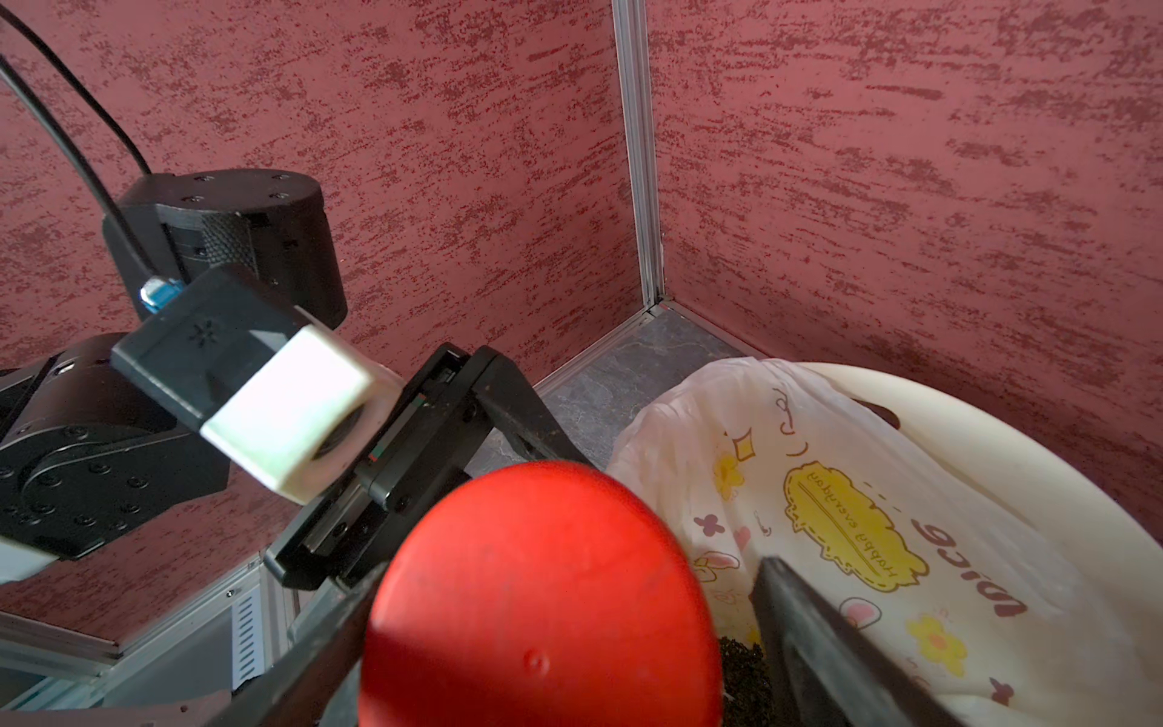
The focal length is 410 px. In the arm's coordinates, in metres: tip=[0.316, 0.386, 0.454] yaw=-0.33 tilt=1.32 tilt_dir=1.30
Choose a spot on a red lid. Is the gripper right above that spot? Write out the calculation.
Red lid: pixel (543, 619)
Spot straight below the gripper: (577, 588)
Offset right in the image: about -0.001 m
Offset up in the image: about -0.013 m
Image right, in the arm's axes = (cos(yaw), sin(yaw)) = (cos(-0.33), sin(-0.33)) = (0.946, -0.324)
Image up, in the arm's axes = (-sin(yaw), cos(yaw)) = (0.324, 0.946)
Move = offset right * image right + offset up * image up = -0.001 * (0.946, -0.324) + (-0.013) * (0.324, 0.946) = (-0.005, -0.012) m
Target = tip + move = (0.316, 0.386) + (-0.005, -0.012) = (0.311, 0.374) m
Length of the move = sqrt((-0.005)^2 + (-0.012)^2) = 0.013 m
Lined up (within 0.02 m)? 0.013 < 0.02, so yes
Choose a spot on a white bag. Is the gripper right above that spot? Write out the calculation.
White bag: pixel (765, 465)
Spot straight below the gripper: (577, 588)
Offset right in the image: about 0.104 m
Offset up in the image: about 0.143 m
Image right, in the arm's axes = (cos(yaw), sin(yaw)) = (cos(-0.33), sin(-0.33)) = (0.946, -0.324)
Image up, in the arm's axes = (-sin(yaw), cos(yaw)) = (0.324, 0.946)
Move = offset right * image right + offset up * image up = 0.104 * (0.946, -0.324) + 0.143 * (0.324, 0.946) = (0.145, 0.102) m
Target = tip + move = (0.316, 0.386) + (0.145, 0.102) = (0.461, 0.488) m
Length of the move = sqrt(0.145^2 + 0.102^2) = 0.177 m
Lined up (within 0.02 m)? 0.177 >= 0.02, so no
